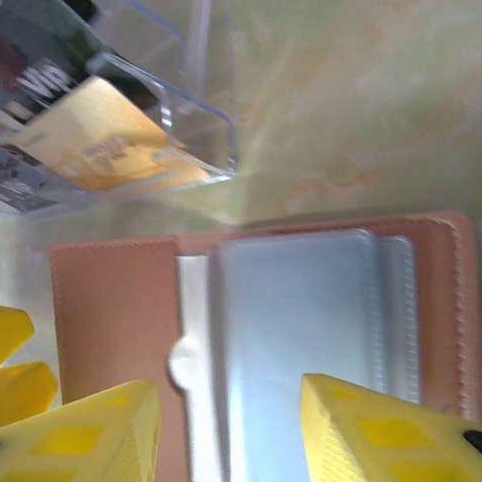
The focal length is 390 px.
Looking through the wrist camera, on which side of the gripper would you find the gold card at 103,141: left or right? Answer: Left
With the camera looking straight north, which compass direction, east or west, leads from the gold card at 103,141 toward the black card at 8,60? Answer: West
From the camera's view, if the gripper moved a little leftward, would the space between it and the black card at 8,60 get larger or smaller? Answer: Smaller
